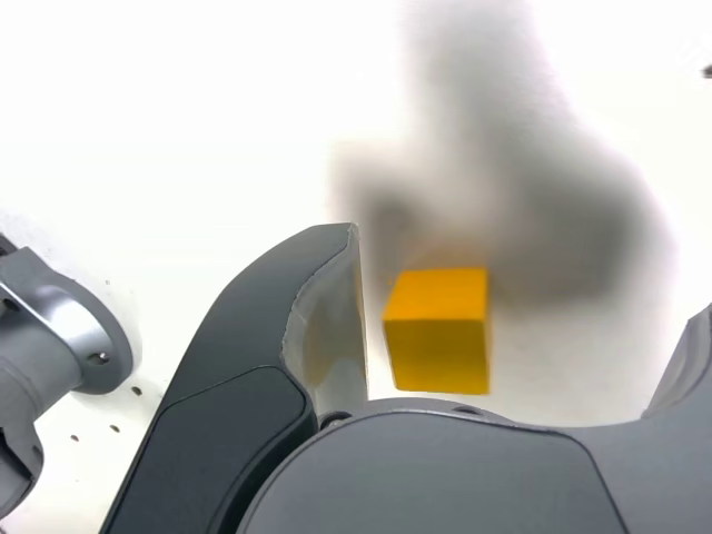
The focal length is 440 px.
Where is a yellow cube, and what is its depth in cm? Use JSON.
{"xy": [441, 329], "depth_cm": 17.0}
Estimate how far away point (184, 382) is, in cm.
7.5
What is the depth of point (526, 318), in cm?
20.2
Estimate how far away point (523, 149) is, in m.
0.167
